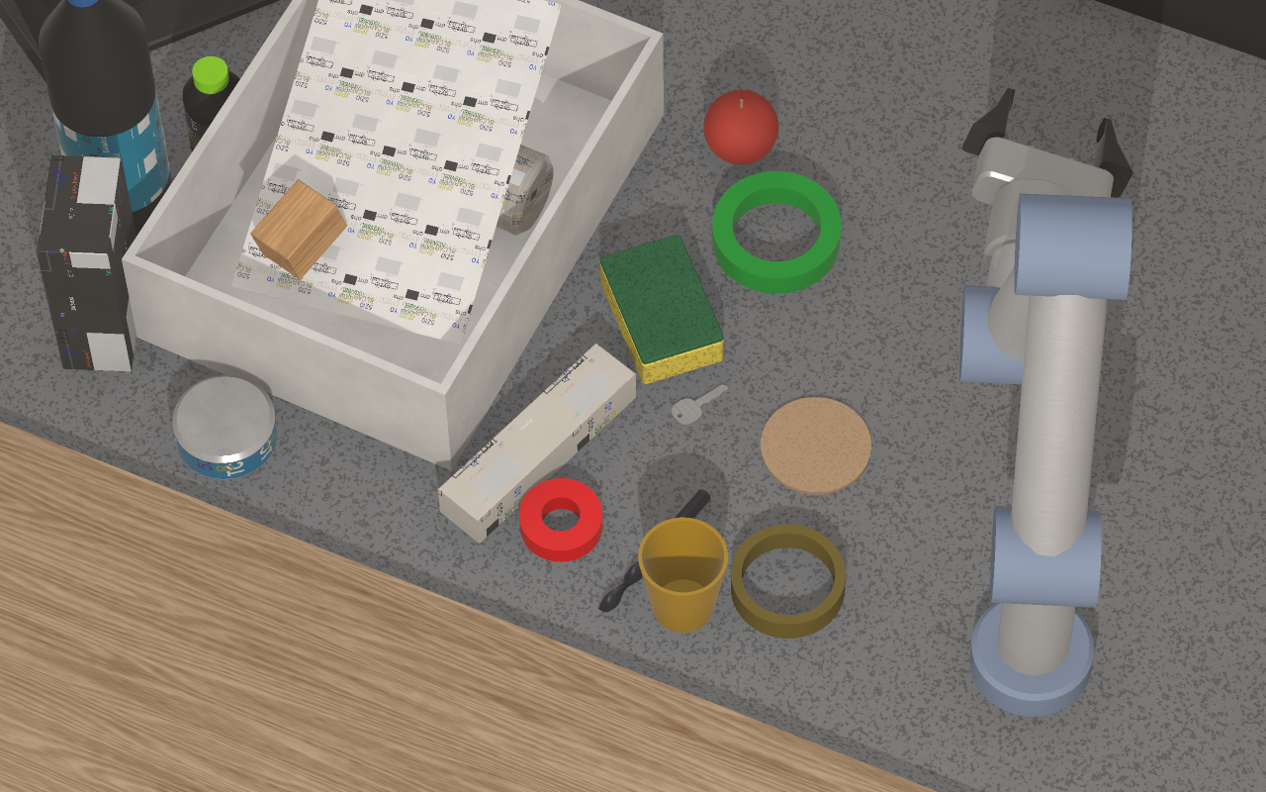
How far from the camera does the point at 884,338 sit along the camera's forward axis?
12.266ft

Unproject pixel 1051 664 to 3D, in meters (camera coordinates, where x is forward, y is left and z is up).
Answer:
(3.520, -0.333, -0.213)

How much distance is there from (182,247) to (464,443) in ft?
0.979

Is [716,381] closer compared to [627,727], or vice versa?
[716,381]

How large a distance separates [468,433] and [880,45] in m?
0.538

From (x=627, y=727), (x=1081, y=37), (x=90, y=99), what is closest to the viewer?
(x=90, y=99)

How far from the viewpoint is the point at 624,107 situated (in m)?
3.737

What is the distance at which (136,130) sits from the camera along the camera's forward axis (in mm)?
3678

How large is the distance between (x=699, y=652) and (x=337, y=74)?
1.910 ft

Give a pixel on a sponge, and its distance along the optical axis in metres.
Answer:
(662, 309), 3.711 metres

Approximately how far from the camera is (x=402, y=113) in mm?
3703

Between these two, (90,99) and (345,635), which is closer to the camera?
(90,99)

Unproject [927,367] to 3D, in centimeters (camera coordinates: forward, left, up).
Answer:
(372.3, -24.7, 2.4)

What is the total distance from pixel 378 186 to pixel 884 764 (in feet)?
2.109

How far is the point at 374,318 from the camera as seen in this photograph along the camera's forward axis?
3673mm

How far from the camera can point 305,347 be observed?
11.876 feet

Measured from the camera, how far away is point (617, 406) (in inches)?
145.28

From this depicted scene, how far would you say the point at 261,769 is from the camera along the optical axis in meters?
4.390
